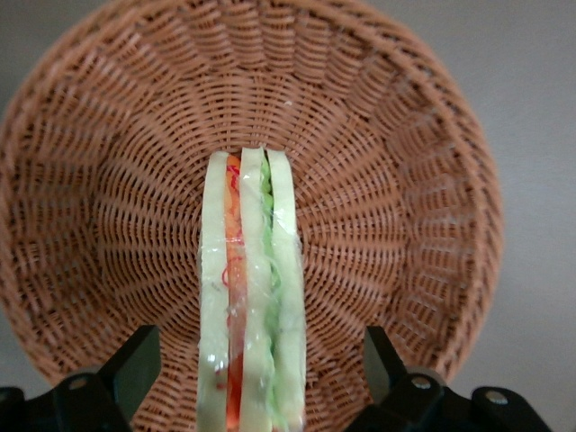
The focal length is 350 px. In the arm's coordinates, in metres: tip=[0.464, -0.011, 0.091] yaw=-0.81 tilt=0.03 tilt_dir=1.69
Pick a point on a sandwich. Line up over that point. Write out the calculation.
Sandwich: at (253, 298)
Where the gripper would land: (264, 332)
Gap right in the image ≈ -0.005 m
Gap up in the image ≈ 0.018 m
Image right, in the arm's axes = (cos(yaw), sin(yaw)) = (cos(-0.81), sin(-0.81)) = (0.689, -0.724)
Image up, in the arm's axes = (-sin(yaw), cos(yaw)) = (0.724, 0.689)
Move = gap right × image right + gap up × image up = -0.005 × (0.689, -0.724) + 0.018 × (0.724, 0.689) = (0.010, 0.016) m
Goal = tip + move = (0.464, -0.011) + (0.010, 0.016) = (0.474, 0.005) m
Length of the move = √(0.010² + 0.016²) = 0.019 m
Lined up already (within 0.02 m)? 0.019 < 0.02, so yes
